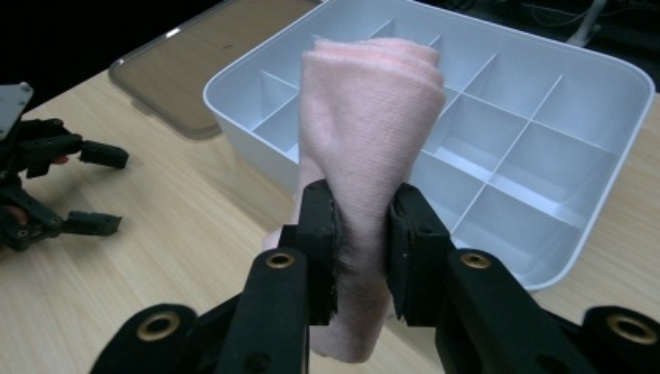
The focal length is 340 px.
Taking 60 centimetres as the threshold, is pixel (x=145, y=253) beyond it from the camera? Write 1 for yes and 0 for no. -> 0
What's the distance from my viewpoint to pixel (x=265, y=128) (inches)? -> 12.0 inches
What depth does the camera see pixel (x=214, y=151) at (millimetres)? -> 366 millimetres
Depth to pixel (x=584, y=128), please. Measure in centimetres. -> 31.8 centimetres
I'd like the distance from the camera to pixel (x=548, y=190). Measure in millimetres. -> 294 millimetres
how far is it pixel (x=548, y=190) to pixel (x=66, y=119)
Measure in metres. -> 0.550 metres
